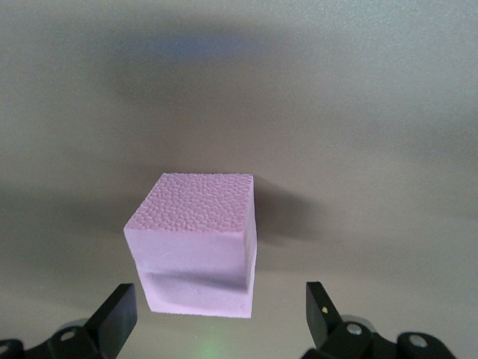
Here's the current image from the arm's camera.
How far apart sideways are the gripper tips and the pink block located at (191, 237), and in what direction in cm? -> 1.1 centimeters left
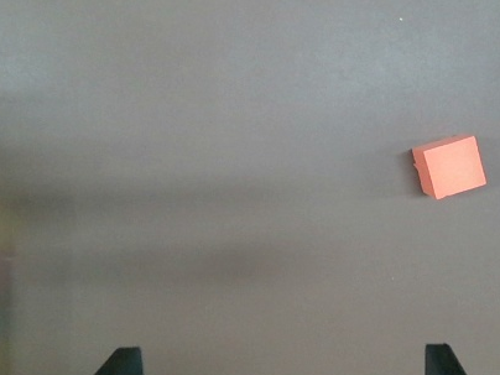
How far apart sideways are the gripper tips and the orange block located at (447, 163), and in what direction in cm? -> 16.3 centimeters right
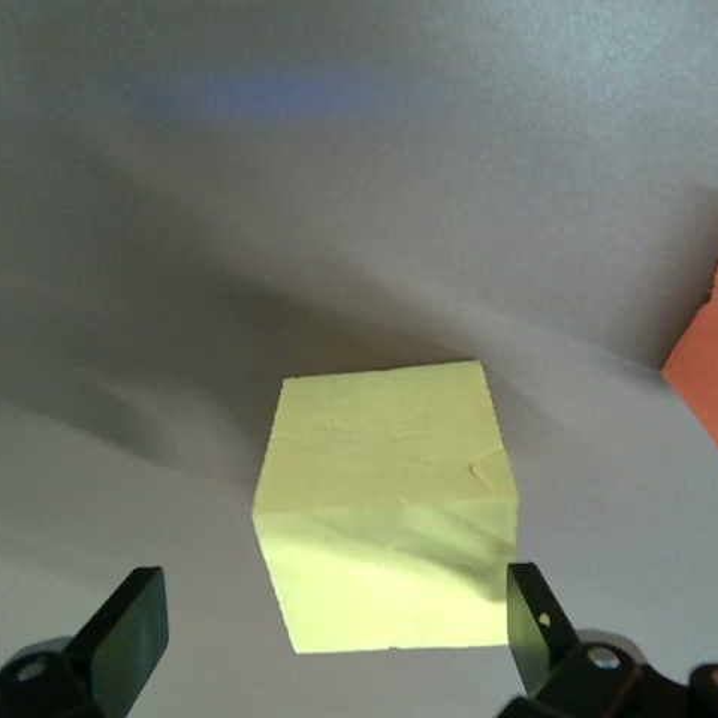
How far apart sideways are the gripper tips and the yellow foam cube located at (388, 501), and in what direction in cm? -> 1.3 centimeters right
